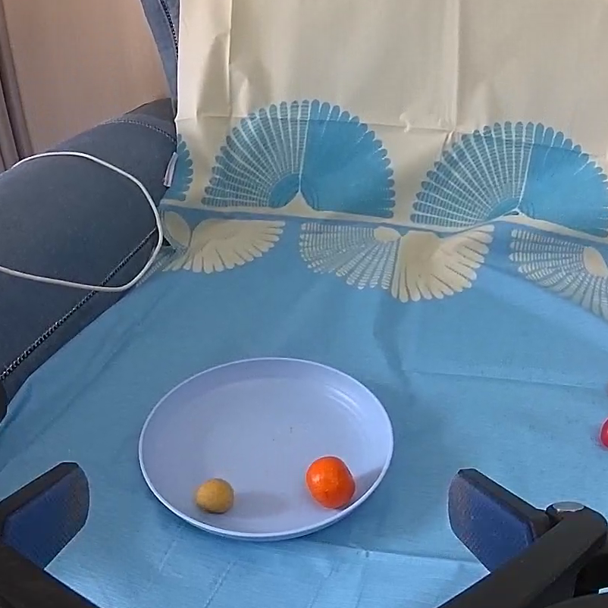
<question>Measure the straight-line distance from the blue cloth seen at [465, 375] to the plate seen at [267, 405]. Reply in plain English.</question>
<answer>The distance of the blue cloth from the plate is about 0.182 meters.</answer>
<question>I'm about to grab the plate. How wide is it? Reply in plain English.</question>
<answer>Side to side, the width of the plate is about 0.192 meters.</answer>
<question>Give me the width of the small orange, please. Reply in plain English.</question>
<answer>The small orange measures 0.031 meters across.</answer>
<question>Tell me how far it is between the small orange seen at [330, 481] and the yellowish-green fruit seen at [214, 496]. Reply in plain English.</question>
<answer>The distance separating the small orange and the yellowish-green fruit is roughly 0.080 meters.</answer>
